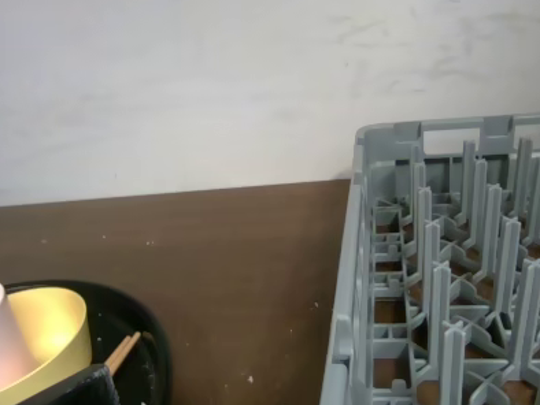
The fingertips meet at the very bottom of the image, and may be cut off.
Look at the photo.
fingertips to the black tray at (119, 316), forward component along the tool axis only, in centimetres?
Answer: ~24.4 cm
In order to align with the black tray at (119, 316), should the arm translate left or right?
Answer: left
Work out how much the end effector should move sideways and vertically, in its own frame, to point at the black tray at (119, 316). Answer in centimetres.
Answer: 18.0 cm left, 16.0 cm down
